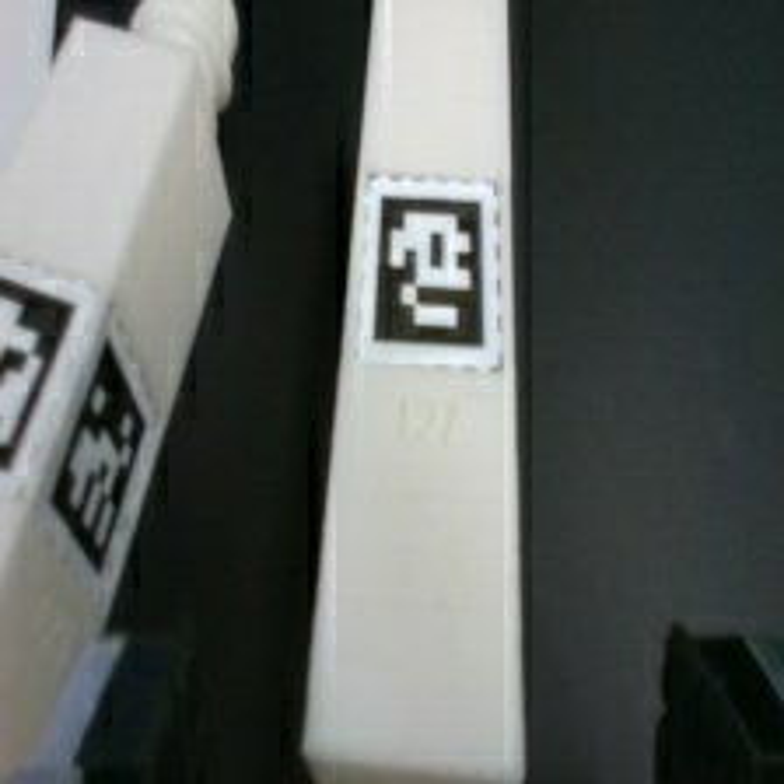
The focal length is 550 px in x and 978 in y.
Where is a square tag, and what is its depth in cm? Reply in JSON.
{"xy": [432, 281], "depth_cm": 10.4}
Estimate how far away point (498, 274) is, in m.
0.104
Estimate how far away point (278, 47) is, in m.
0.169
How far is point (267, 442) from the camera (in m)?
0.127
